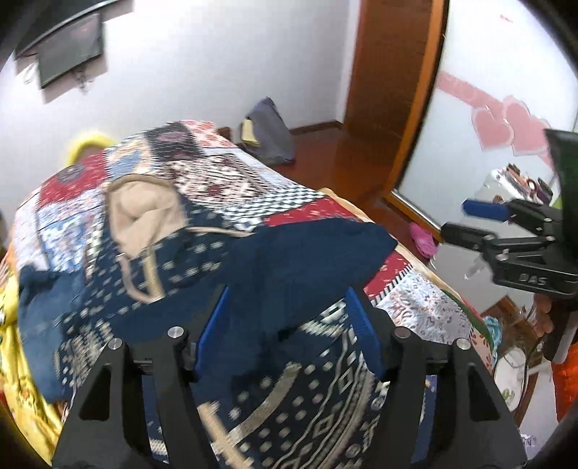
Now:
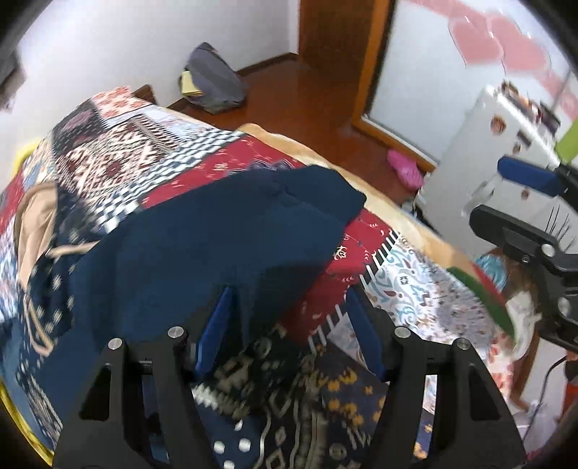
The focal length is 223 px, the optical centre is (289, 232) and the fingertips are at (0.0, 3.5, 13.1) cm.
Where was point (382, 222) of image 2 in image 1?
[404, 258]
